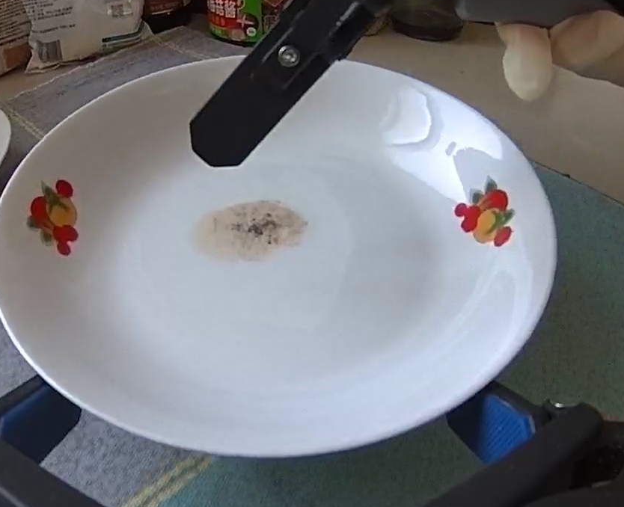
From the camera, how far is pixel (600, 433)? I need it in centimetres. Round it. 9 cm
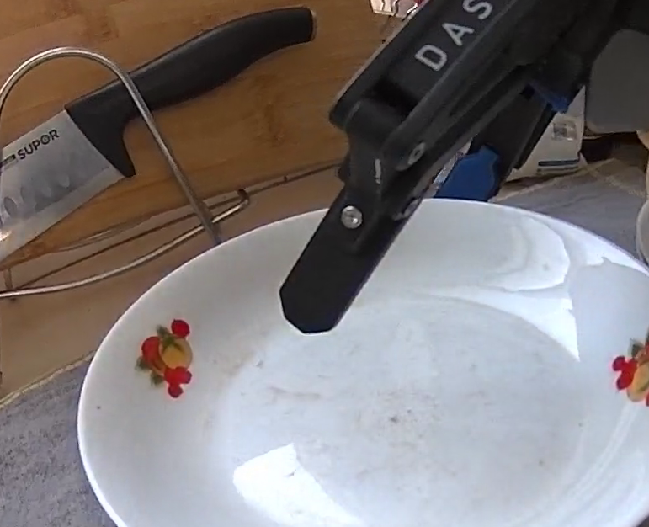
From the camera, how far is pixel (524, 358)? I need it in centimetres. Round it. 18 cm
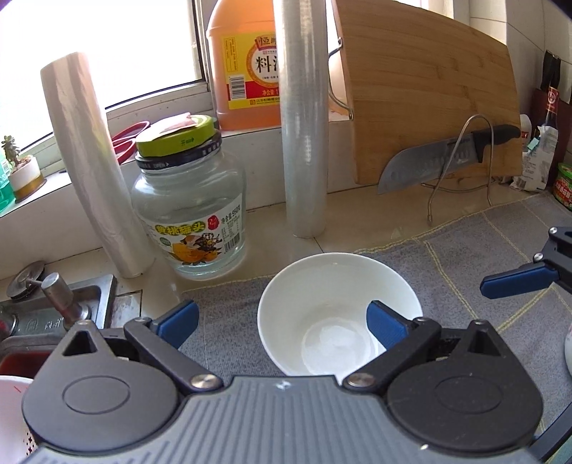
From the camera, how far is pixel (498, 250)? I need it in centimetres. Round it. 26 cm
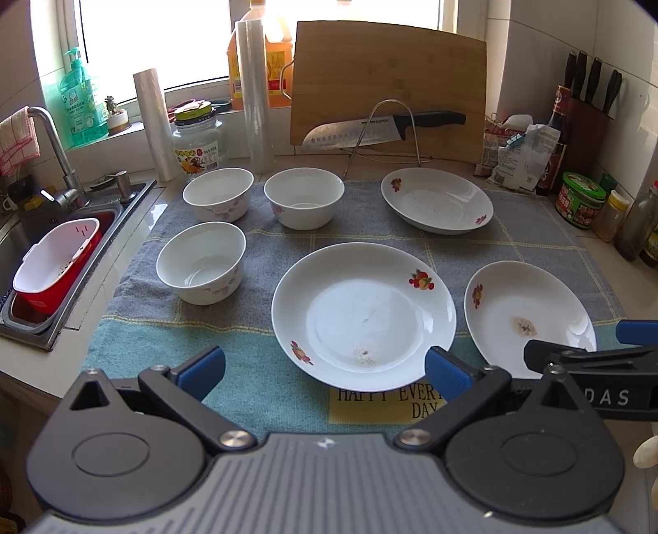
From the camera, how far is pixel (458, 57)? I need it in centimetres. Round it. 41 cm
